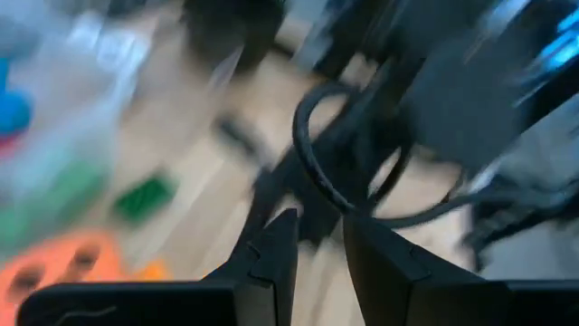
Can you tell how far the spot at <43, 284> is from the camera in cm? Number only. 19.6
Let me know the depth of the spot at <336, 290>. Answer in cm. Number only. 36.1
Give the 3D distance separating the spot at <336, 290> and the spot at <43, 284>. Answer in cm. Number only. 28.7
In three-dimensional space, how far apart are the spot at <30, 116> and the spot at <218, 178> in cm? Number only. 21.0
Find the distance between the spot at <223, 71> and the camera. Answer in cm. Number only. 50.0
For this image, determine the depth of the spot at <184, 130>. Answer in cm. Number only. 42.0
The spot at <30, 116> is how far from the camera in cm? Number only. 30.6
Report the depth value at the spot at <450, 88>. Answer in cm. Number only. 14.4
